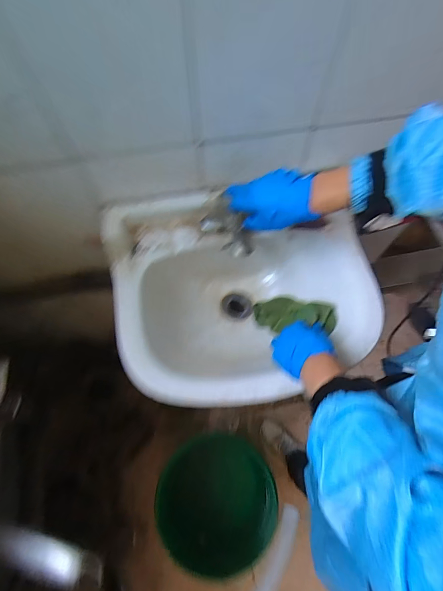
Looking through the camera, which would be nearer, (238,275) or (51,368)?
(238,275)

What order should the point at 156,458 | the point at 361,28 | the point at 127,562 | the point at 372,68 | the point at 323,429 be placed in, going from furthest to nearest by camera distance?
the point at 156,458
the point at 127,562
the point at 372,68
the point at 361,28
the point at 323,429

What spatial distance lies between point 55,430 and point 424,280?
1.666 m

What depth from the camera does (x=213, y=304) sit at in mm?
699

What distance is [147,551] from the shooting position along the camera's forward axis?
3.412ft

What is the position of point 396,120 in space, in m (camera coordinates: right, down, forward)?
(0.311, -0.312, 0.531)

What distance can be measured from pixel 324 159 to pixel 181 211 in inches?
11.56

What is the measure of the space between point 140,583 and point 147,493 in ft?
0.817

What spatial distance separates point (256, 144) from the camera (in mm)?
517

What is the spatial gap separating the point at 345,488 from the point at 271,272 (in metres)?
0.461

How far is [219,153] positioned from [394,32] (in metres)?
0.311

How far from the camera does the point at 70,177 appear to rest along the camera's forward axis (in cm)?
51.6

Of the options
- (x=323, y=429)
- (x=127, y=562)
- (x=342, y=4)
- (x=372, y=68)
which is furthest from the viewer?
(x=127, y=562)

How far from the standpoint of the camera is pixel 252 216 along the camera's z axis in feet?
1.517

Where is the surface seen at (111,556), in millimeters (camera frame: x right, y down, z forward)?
(-362, 860, 983)

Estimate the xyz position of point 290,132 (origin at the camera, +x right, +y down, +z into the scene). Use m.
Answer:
(0.118, -0.279, 0.509)

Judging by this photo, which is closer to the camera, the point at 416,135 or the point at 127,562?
the point at 416,135

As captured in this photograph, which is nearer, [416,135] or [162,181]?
[416,135]

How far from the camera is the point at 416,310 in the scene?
1401 mm

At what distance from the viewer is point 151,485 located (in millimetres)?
1159

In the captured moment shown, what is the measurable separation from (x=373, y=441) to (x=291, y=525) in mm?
469

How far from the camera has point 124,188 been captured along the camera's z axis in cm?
55.0

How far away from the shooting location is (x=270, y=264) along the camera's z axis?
2.177ft
